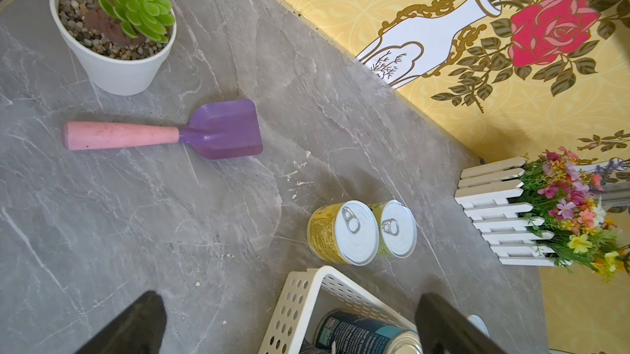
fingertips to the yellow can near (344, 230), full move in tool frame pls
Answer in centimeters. 7 cm right; 14 cm down; 19 cm forward
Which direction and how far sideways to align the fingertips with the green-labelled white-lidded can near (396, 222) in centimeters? 16 cm right
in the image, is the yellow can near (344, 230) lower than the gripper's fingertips no
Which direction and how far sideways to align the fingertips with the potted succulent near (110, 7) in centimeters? 14 cm left
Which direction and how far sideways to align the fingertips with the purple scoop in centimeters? 8 cm left
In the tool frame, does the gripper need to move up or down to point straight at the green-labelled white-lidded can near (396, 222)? down
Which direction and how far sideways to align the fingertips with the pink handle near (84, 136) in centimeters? 19 cm left
